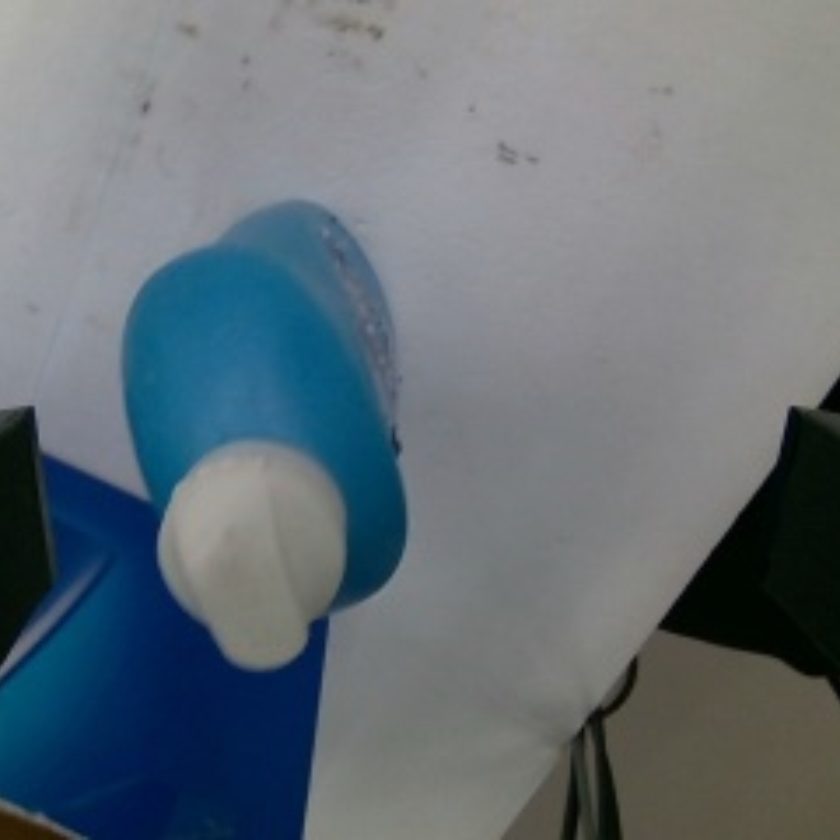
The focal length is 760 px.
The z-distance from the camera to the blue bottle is 15 cm.
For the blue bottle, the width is 5 cm.
